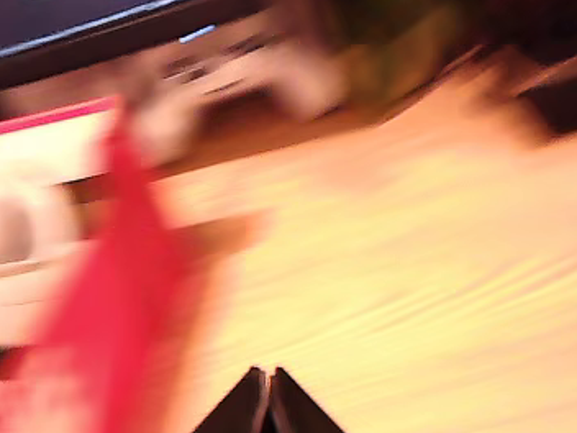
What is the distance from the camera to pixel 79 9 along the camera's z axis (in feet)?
1.452

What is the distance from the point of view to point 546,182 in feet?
1.289

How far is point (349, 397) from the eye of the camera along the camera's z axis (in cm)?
30.9

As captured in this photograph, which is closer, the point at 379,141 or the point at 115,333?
the point at 115,333

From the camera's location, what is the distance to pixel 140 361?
14.29 inches

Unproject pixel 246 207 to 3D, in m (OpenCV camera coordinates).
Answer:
(-0.027, -0.006, 0.475)

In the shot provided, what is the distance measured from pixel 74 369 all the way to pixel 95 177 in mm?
106

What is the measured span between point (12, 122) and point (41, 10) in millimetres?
89

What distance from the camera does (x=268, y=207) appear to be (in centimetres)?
46.6

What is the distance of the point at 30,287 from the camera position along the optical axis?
302 millimetres

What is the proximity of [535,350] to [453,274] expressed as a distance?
0.064 m

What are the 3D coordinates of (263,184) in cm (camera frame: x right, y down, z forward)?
(-1.7, -2.1, 49.7)

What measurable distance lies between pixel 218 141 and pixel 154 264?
186 mm

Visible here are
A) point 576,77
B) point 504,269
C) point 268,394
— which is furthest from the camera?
point 576,77

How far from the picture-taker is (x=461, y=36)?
0.488 metres

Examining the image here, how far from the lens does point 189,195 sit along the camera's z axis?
0.515 m

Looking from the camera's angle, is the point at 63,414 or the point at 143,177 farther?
the point at 143,177

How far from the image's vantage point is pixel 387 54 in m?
0.495

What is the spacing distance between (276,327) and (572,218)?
5.91 inches

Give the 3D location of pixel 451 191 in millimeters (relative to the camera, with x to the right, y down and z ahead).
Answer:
(90, -14, 415)

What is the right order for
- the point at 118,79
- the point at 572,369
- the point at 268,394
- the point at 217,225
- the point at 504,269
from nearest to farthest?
the point at 268,394 < the point at 572,369 < the point at 504,269 < the point at 217,225 < the point at 118,79

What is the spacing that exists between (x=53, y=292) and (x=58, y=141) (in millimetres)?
103

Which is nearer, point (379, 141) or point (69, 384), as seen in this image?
point (69, 384)
